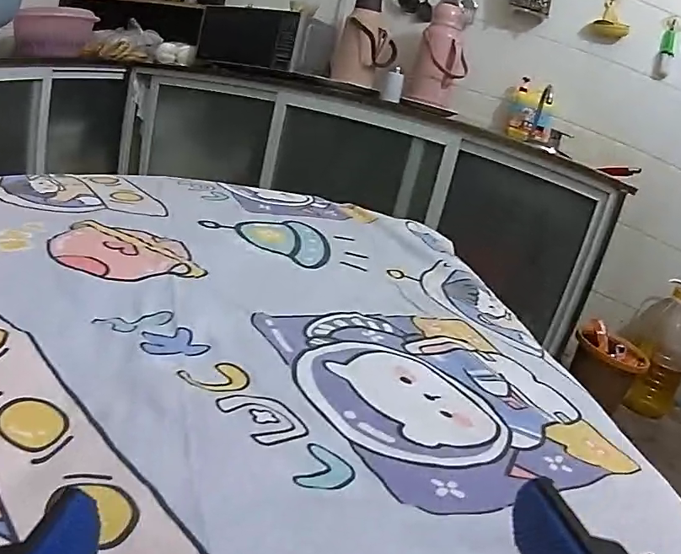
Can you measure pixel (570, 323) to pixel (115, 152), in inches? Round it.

About 71 inches

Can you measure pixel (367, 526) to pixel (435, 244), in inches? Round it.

About 25 inches

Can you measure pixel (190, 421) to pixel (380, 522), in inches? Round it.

About 5 inches

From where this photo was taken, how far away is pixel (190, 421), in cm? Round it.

About 30 centimeters

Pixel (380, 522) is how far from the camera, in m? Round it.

About 0.26 meters

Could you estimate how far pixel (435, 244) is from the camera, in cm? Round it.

About 85 centimeters

